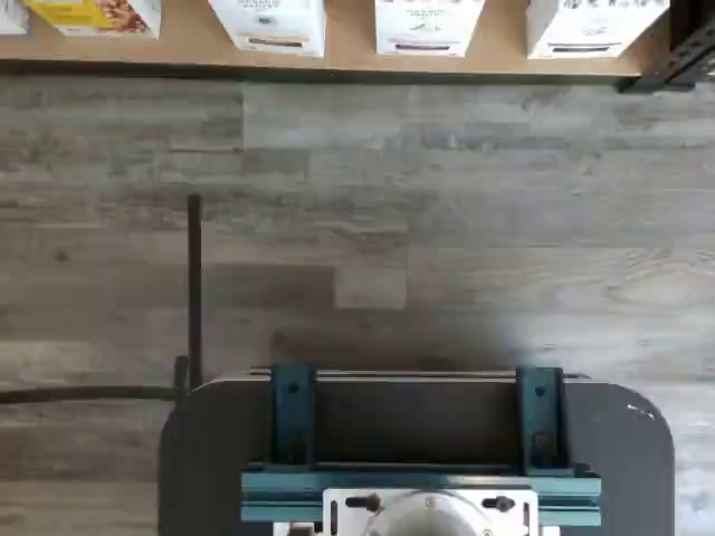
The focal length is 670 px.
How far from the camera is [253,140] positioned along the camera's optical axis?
0.998 metres

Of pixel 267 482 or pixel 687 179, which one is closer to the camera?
pixel 267 482

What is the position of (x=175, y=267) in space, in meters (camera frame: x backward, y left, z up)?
(-0.998, 0.282, 0.019)

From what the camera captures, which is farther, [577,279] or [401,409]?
[577,279]

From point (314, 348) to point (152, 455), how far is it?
285 millimetres

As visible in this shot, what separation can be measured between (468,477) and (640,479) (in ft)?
0.636

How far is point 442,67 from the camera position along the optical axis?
0.922 m

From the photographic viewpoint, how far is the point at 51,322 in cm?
100.2

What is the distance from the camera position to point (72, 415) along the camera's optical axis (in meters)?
1.001

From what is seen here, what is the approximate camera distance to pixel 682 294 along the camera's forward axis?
3.240 feet

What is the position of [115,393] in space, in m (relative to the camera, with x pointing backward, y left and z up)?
(-0.999, 0.371, -0.167)

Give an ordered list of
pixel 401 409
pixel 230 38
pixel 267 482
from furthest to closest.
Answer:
pixel 230 38 > pixel 401 409 > pixel 267 482

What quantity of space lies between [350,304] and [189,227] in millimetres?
264

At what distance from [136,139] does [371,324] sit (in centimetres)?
44.2

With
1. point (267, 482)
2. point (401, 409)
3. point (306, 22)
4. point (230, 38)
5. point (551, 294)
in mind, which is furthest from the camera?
point (551, 294)

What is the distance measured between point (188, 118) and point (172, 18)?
0.140 metres

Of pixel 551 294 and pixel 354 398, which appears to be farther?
pixel 551 294

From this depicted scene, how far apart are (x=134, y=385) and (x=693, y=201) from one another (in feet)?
2.829

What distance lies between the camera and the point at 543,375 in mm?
634

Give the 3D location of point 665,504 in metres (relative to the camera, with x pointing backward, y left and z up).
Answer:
(-0.659, -0.290, -0.217)

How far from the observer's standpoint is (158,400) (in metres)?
0.997

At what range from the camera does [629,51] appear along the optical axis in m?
0.911

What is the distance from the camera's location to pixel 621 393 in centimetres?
66.2
